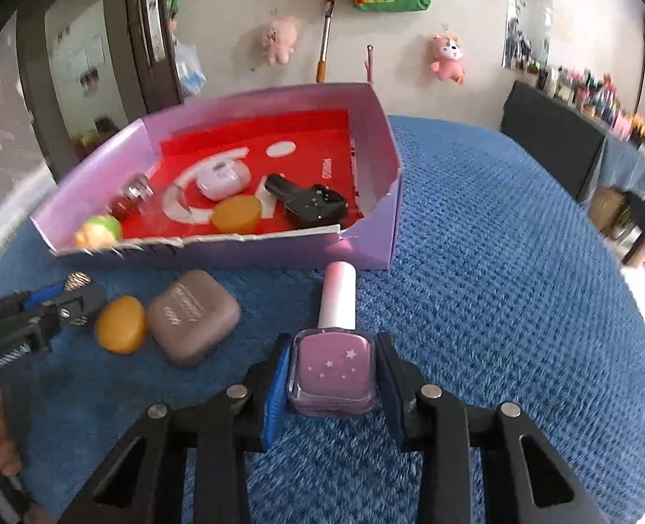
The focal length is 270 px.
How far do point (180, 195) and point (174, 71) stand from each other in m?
0.60

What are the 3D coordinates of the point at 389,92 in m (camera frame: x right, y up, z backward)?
(0.304, 0.796, -1.073)

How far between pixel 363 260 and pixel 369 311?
29mm

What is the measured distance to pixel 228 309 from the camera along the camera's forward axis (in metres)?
0.13

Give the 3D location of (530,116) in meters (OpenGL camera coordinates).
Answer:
(0.942, 0.684, -0.844)

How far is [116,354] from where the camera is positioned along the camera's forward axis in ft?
0.42

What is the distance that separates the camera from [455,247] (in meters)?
0.17

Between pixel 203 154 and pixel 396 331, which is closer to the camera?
pixel 396 331

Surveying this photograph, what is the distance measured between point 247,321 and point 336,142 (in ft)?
0.72

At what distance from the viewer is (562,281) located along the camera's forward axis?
141mm

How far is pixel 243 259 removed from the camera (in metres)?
0.15

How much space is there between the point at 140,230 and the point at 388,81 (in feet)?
4.05

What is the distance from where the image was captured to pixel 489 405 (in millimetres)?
98

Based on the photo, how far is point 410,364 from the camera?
89mm

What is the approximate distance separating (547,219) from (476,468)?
0.22m

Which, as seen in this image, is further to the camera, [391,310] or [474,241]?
[474,241]

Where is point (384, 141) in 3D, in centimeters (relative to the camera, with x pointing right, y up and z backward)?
(3.9, 7.8, -16.1)

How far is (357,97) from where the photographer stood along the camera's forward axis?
0.876 ft

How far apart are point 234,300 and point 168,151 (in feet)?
0.97

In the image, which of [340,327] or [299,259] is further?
[299,259]

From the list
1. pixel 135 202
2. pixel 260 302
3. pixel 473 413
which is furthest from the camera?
pixel 135 202

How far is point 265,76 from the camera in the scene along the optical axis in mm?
1044

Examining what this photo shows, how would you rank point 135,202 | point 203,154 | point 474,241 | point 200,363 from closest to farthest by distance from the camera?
point 200,363 < point 474,241 < point 135,202 < point 203,154
